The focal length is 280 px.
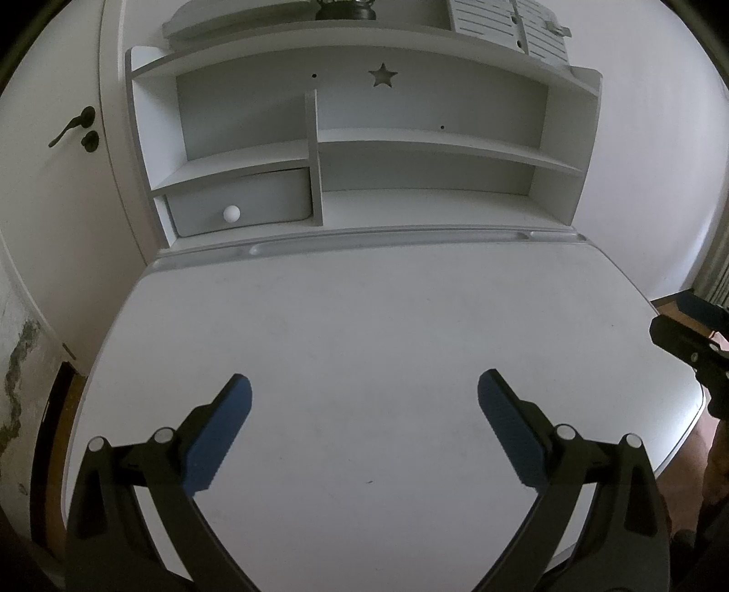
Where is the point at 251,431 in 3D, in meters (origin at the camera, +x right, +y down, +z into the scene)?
(-0.078, 0.089, 0.163)

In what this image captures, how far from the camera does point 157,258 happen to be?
1.036 ft

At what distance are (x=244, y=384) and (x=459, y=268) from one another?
26.3cm

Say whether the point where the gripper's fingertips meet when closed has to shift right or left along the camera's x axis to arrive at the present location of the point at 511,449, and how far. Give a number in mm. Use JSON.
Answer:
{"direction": "right", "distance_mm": 50}

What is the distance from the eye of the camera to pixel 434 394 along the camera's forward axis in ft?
0.620

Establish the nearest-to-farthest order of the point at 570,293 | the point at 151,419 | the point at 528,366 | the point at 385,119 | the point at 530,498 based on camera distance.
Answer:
the point at 530,498 < the point at 151,419 < the point at 528,366 < the point at 570,293 < the point at 385,119

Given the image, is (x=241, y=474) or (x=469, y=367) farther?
(x=469, y=367)

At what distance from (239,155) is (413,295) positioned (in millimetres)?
320

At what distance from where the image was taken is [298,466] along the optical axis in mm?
148

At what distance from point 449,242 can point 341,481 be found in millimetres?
297

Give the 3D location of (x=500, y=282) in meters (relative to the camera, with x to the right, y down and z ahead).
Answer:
(0.149, -0.020, 0.286)

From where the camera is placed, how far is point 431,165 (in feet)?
1.501

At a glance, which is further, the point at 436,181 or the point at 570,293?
the point at 436,181

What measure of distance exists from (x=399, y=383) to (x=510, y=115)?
1.697 ft

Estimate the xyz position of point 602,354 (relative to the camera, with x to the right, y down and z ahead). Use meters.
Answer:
(0.241, 0.056, 0.206)

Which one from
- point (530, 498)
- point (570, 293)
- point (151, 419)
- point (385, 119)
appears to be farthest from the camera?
point (385, 119)

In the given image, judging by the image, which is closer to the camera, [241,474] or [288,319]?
[241,474]

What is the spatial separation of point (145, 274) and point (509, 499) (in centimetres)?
45.1

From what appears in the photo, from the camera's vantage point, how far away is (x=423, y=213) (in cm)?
40.5

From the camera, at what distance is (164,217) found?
0.313 m

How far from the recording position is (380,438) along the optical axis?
0.164 metres

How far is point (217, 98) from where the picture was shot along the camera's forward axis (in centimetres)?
31.1

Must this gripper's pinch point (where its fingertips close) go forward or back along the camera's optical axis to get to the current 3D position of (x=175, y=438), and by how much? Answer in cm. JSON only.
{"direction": "back", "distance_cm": 6.9}

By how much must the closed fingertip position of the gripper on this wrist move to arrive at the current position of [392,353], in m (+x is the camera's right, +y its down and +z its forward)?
(0.021, 0.007, 0.085)

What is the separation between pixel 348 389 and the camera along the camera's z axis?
0.192 metres

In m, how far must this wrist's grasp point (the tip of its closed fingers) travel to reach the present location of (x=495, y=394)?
0.062

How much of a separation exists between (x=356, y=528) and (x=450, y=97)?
55.7cm
